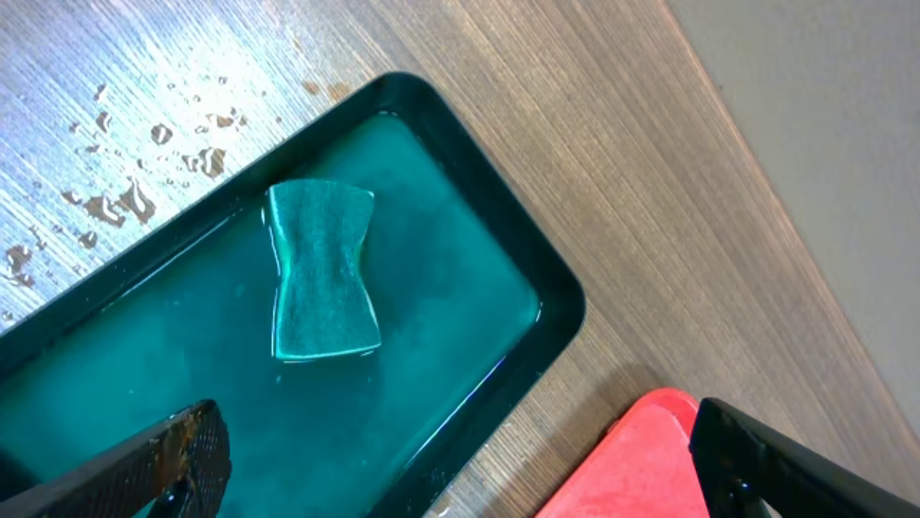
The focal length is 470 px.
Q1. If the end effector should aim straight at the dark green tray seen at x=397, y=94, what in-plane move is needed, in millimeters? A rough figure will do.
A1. left 37, then up 39

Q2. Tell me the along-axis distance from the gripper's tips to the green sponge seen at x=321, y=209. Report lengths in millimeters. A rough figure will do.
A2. 154

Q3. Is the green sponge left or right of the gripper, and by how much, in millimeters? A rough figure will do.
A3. left 71

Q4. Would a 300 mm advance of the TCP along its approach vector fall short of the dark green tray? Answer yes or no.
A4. no

